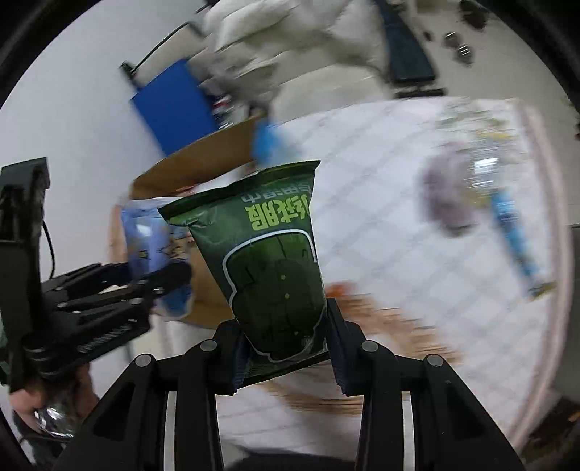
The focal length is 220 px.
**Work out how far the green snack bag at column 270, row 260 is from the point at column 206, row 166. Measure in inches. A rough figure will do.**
13 inches

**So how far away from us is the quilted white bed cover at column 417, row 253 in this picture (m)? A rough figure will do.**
0.25 metres

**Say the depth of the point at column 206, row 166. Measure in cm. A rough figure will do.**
34 centimetres

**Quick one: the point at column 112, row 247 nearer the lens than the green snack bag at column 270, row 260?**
No

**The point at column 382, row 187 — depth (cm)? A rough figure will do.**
27 centimetres

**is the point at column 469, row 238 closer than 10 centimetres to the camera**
No

